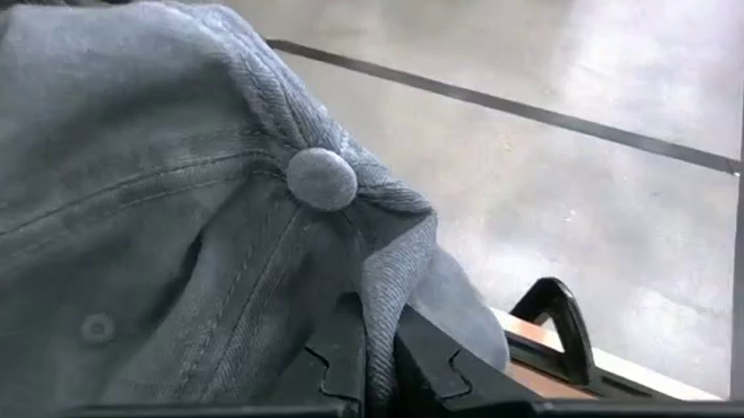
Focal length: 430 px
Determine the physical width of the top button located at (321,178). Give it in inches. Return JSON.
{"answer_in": 0.7}

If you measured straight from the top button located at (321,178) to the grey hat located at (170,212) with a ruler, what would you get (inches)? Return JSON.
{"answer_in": 1.4}

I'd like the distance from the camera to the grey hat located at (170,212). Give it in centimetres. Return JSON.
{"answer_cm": 10.0}

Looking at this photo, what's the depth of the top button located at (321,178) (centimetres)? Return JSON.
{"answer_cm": 10.0}

